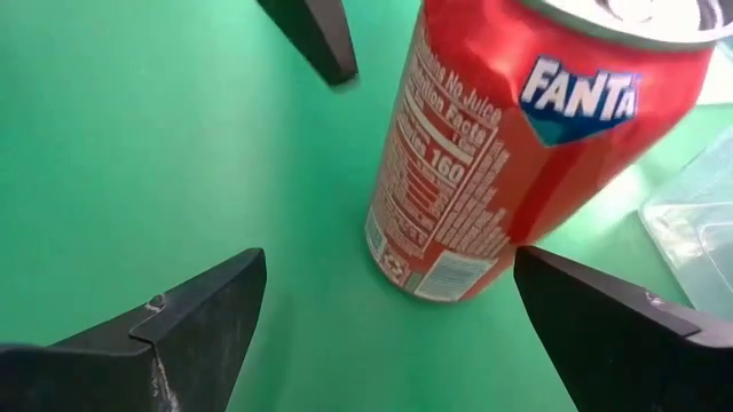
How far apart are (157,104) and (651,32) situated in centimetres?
21.1

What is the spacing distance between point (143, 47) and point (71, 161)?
0.089 meters

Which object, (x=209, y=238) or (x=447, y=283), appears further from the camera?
(x=209, y=238)

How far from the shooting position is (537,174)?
0.269ft

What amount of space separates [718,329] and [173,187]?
0.615 feet

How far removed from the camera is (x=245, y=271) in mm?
91

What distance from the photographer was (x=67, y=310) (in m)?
0.137

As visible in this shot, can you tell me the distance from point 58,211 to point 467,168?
0.171 m

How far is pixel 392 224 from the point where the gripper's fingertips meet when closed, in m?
0.024

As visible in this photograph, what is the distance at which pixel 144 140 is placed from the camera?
7.25 inches

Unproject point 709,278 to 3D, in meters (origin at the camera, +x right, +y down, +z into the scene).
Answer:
(0.153, 0.032, 0.164)

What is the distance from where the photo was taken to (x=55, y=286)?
0.464ft

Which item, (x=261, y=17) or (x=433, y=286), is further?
(x=261, y=17)

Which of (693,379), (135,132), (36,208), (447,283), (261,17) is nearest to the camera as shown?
(693,379)

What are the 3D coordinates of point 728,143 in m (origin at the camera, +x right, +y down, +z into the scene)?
(0.147, -0.026, 0.149)

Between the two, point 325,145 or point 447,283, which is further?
point 325,145

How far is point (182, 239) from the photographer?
159 mm

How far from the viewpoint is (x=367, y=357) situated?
0.471 ft

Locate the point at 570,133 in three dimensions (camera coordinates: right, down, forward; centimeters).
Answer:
(4.0, -1.4, 7.2)

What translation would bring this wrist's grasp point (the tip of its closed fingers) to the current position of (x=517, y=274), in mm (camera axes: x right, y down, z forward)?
(34, 1, 0)

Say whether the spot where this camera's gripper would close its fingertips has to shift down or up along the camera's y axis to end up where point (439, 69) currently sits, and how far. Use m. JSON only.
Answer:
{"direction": "up", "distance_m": 0.048}

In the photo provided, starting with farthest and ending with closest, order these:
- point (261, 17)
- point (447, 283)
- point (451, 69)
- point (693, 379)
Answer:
point (261, 17) > point (447, 283) > point (451, 69) > point (693, 379)

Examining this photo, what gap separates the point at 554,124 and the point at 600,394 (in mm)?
56

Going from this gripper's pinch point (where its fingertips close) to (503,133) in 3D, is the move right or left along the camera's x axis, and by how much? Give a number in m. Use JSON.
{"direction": "right", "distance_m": 0.018}

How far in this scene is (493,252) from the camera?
0.370ft

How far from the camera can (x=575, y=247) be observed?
0.186m
